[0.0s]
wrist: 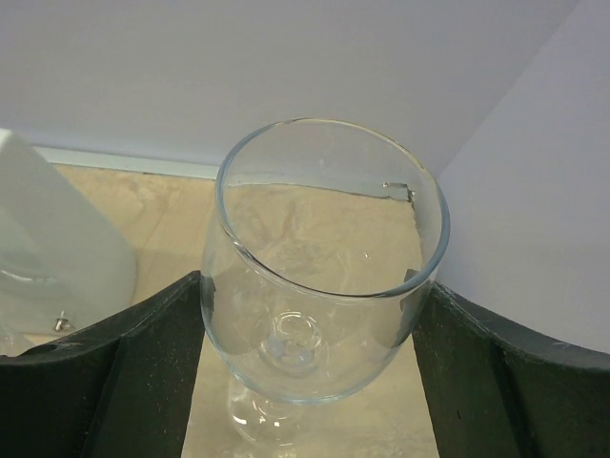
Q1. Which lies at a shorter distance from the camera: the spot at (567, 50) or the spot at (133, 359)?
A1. The spot at (133, 359), it seems.

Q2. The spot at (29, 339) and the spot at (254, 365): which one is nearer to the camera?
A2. Closer: the spot at (254, 365)

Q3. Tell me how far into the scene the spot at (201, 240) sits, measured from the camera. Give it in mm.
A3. 415 mm, roughly.

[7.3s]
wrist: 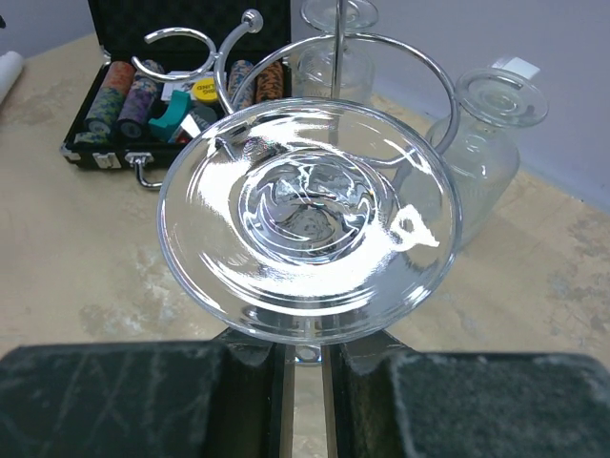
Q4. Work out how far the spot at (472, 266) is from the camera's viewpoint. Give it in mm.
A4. Looks like 433 mm.

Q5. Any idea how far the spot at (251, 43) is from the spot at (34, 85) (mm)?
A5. They're about 361 mm apart.

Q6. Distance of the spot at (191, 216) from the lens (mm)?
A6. Close to 88 mm.

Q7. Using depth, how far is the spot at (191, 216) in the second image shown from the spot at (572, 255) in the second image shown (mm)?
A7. About 494 mm apart.

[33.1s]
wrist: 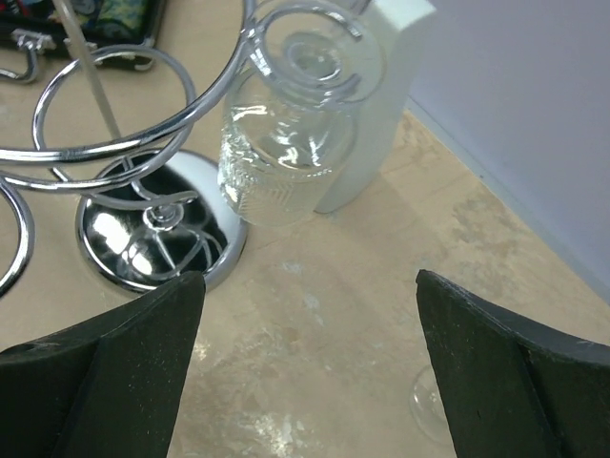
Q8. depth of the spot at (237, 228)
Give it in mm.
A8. The spot at (237, 228) sits about 342 mm away.

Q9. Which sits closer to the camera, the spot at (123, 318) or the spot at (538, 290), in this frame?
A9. Pretty sure it's the spot at (123, 318).

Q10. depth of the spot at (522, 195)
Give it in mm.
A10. It's about 462 mm away.

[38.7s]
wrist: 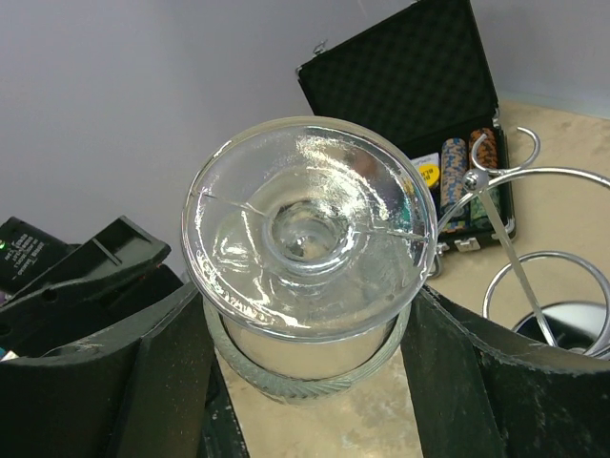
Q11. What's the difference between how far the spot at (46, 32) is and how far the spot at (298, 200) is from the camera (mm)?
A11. I'd say 546 mm.

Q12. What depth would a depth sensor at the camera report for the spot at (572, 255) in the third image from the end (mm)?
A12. Roughly 445 mm.

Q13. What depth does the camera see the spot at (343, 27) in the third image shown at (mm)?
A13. That's 154 mm.

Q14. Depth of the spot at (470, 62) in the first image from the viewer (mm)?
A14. Close to 374 mm.

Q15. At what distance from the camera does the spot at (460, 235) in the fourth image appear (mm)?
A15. The depth is 505 mm.

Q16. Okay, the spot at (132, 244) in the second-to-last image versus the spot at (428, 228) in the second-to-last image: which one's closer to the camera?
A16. The spot at (132, 244) in the second-to-last image sits closer.

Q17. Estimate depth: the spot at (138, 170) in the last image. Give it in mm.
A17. It's 802 mm away.

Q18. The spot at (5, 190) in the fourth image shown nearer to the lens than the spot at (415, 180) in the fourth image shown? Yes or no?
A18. No

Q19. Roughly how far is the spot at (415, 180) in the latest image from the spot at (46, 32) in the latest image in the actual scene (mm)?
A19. Approximately 800 mm.

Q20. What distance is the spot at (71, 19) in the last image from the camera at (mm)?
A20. The spot at (71, 19) in the last image sits about 644 mm away.

